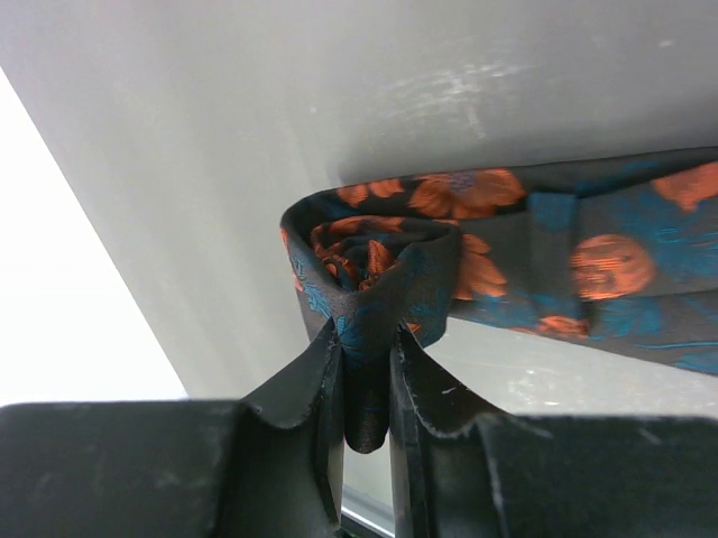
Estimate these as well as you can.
[request] Depth estimate for the surface at (385, 424), please.
[reply] 12.0 centimeters
[request] Depth estimate for the surface at (74, 90), please.
[reply] 29.6 centimeters
[request] Depth estimate for the surface at (228, 315), please.
[reply] 32.4 centimeters
[request] Depth estimate for the surface at (686, 257), please.
[reply] 11.1 centimeters
[request] Depth estimate for the surface at (112, 124), please.
[reply] 28.8 centimeters
[request] Depth estimate for the surface at (582, 19), please.
[reply] 11.1 centimeters
[request] Distance from the surface at (385, 424) to the surface at (90, 57)?
[reply] 28.2 centimeters
[request] The surface at (90, 57) is how far from the camera?
[reply] 26.3 centimeters
